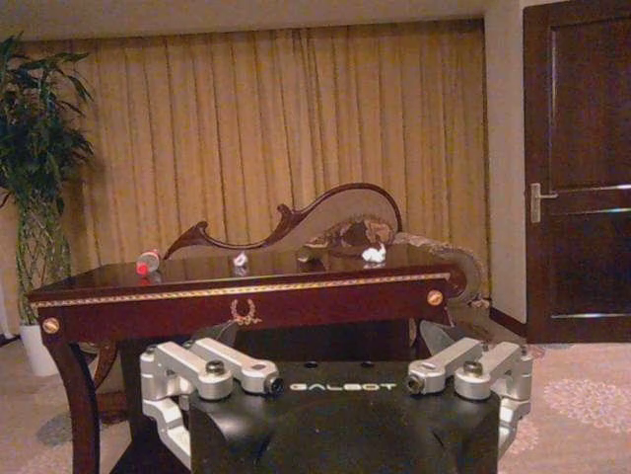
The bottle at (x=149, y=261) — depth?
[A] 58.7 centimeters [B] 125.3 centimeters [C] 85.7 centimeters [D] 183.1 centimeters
B

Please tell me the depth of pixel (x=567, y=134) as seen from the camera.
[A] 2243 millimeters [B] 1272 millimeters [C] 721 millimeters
A

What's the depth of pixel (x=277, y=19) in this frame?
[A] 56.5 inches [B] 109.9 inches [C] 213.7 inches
B

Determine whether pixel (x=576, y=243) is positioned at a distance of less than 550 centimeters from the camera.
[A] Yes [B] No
A

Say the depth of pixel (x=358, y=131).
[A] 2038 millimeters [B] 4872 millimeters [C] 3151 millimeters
C

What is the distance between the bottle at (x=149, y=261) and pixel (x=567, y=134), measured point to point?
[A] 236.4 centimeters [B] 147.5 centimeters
A

